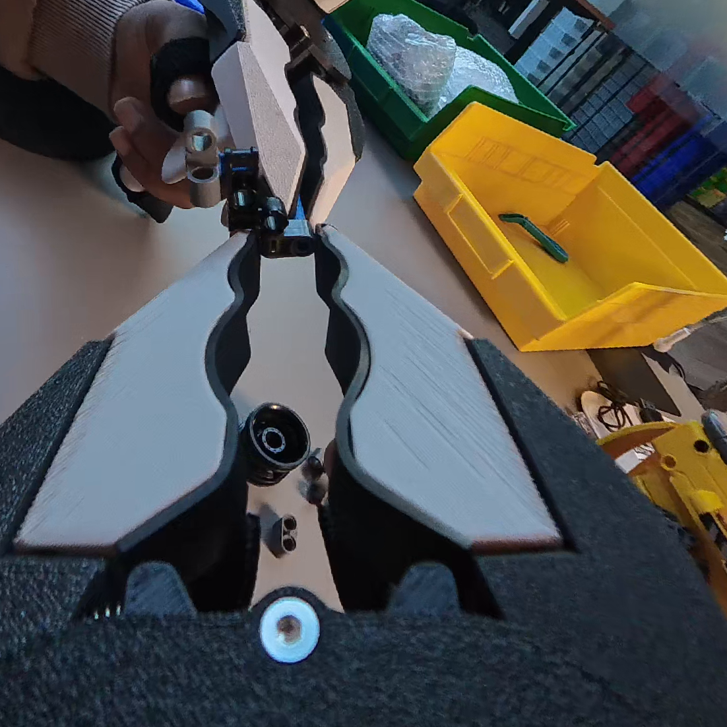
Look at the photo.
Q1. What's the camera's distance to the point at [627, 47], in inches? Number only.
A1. 193.1

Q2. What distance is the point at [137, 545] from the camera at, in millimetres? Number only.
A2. 64

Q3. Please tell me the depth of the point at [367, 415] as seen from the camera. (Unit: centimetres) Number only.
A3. 8.3

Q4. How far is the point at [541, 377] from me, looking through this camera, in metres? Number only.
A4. 0.452

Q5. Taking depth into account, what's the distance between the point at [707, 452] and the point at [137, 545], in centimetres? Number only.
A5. 26.9

